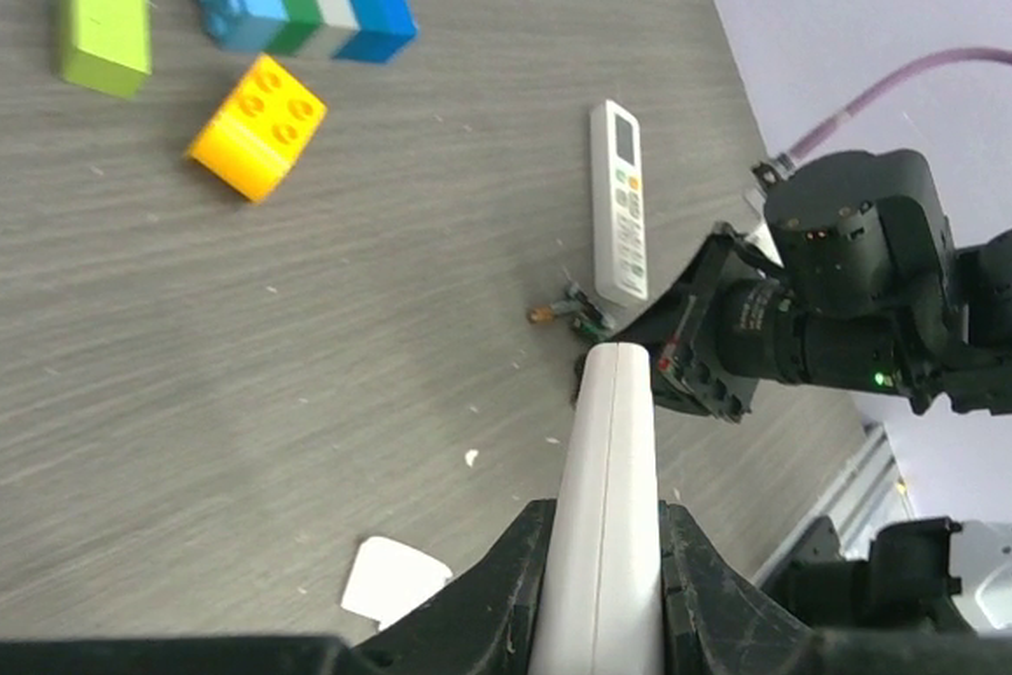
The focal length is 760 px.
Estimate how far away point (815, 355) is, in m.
0.386
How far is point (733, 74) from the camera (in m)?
0.766
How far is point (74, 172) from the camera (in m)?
0.294
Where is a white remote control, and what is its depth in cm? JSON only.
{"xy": [621, 280], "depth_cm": 52.0}
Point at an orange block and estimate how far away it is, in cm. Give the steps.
Pixel: (256, 135)
Opposite edges: (222, 180), (299, 82)
Apparent size = √((299 − 222)² + (180 − 82)²) = 125 px
Actual size ≈ 5.6 cm
Depth = focal length × actual size / apparent size = 760 × 5.6 / 125 = 34.0 cm
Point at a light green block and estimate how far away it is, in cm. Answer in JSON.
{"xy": [110, 62], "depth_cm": 29.0}
